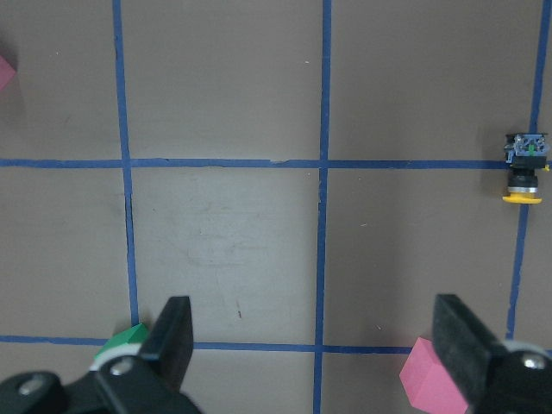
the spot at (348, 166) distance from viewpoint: 474 millimetres
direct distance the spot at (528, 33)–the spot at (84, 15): 497 millimetres
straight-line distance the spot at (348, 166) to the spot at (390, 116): 74 millimetres
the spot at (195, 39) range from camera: 456 millimetres
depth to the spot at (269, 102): 465 millimetres
